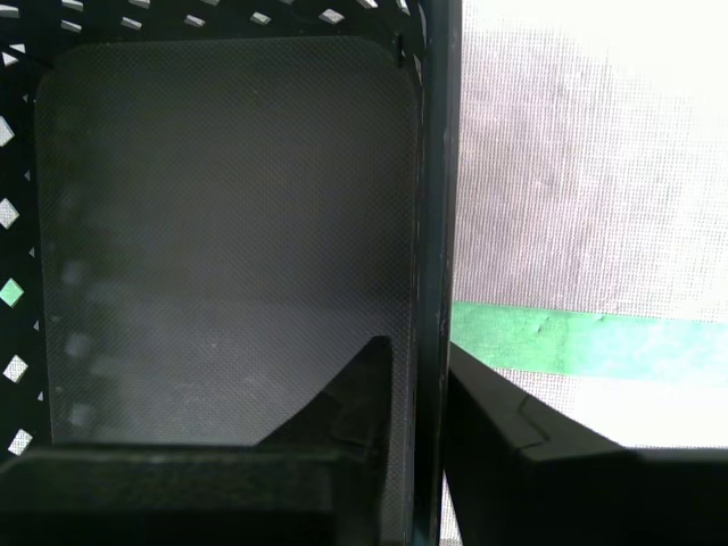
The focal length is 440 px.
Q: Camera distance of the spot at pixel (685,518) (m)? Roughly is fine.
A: roughly 0.04 m
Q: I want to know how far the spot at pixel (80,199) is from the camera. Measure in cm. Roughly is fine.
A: roughly 14 cm
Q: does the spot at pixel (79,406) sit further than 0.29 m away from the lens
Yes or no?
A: no
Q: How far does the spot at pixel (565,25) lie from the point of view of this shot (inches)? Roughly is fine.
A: roughly 5 in
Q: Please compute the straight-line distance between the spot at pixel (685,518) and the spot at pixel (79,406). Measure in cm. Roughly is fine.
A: roughly 17 cm
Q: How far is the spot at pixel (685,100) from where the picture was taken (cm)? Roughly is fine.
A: roughly 12 cm
